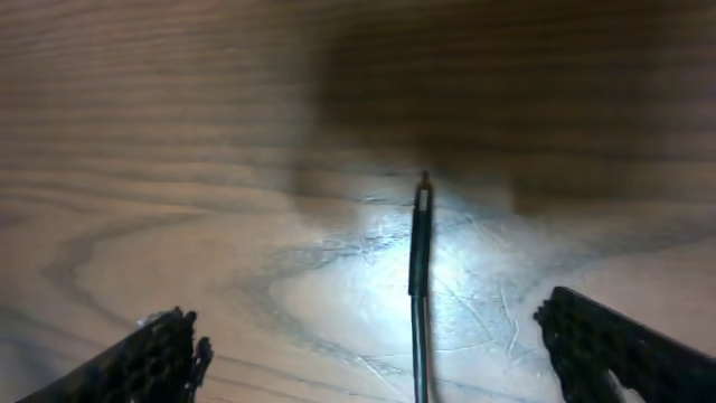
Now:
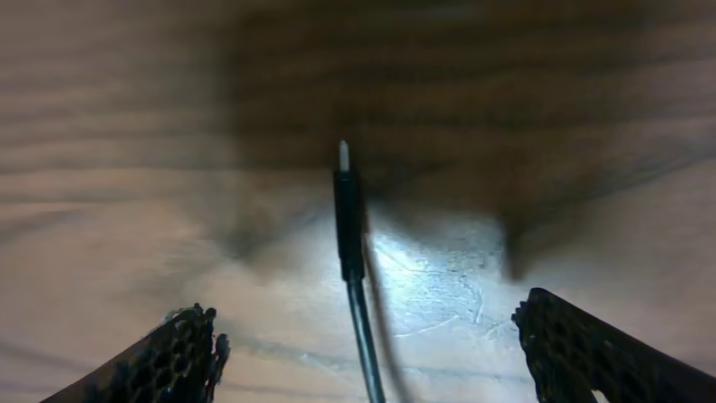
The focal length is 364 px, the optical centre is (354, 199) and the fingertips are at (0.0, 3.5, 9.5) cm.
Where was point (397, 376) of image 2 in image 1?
[435, 388]
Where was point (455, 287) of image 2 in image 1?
[495, 315]
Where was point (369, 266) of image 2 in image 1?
[427, 288]
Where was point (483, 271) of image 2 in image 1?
[520, 304]
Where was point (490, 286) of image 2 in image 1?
[524, 317]
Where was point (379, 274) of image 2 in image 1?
[433, 297]
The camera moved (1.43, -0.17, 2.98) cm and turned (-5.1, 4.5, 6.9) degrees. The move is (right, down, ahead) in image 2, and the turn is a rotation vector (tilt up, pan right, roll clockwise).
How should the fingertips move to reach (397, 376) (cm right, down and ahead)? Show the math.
In image 1: (435, 388)
Lens distortion: small
Corrected for the turn = (435, 388) rotated by (5.1, -4.5, -6.9) degrees = (422, 337)
Disparity in y = 337 - 376 = -39 px
Pixels from centre = 337 - 199 = 138 px
Depth = (focal length · move down - pixels from centre · move ahead) / disparity = (364 · (-0.17) - 138 · 2.98) / (-39) = (-61.88 - 411.24) / (-39) = -473.12 / (-39) = 12.1 cm
Right of the camera = (x - centre x) · depth / focal length = (397 - 354) · 12.1 / 364 = 1.4 cm
Down from the camera = (y - centre y) · depth / focal length = (376 - 199) · 12.1 / 364 = 5.9 cm
Offset = (right, down, depth) - fingertips = (1.4, 5.9, 12.1) - (0.0, 3.5, 9.5) = (1.4, 2.4, 2.6) cm
Between the fingers? no
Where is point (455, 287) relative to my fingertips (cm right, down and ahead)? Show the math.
In image 1: (495, 315)
Lens distortion: small
Corrected for the turn = (495, 315) rotated by (5.1, -4.5, -6.9) degrees = (471, 263)
Disparity in y = 263 - 287 = -24 px
Pixels from centre = 263 - 199 = 64 px
Depth = (focal length · move down - pixels from centre · move ahead) / disparity = (364 · (-0.17) - 64 · 2.98) / (-24) = (-61.88 - 190.72) / (-24) = -252.6 / (-24) = 10.5 cm
Right of the camera = (x - centre x) · depth / focal length = (455 - 354) · 10.5 / 364 = 2.9 cm
Down from the camera = (y - centre y) · depth / focal length = (287 - 199) · 10.5 / 364 = 2.5 cm
Offset = (right, down, depth) - fingertips = (2.9, 2.5, 10.5) - (0.0, 3.5, 9.5) = (2.9, -1.0, 1.0) cm
Between the fingers? maybe
